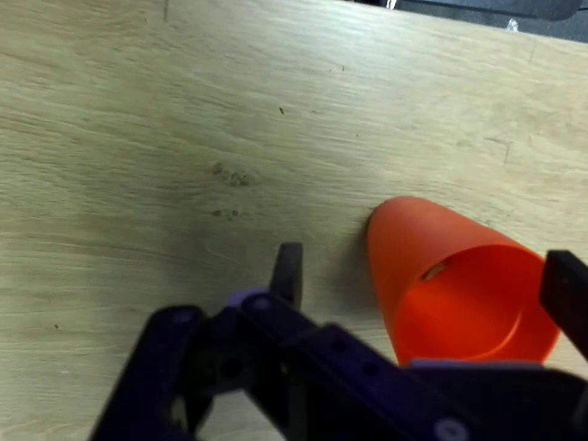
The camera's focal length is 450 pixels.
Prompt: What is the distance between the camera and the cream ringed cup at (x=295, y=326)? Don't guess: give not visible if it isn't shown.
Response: not visible

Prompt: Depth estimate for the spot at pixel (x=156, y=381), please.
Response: The range from the camera to the spot at pixel (x=156, y=381) is 9.0cm.

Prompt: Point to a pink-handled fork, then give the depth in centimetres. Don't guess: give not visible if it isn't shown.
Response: not visible

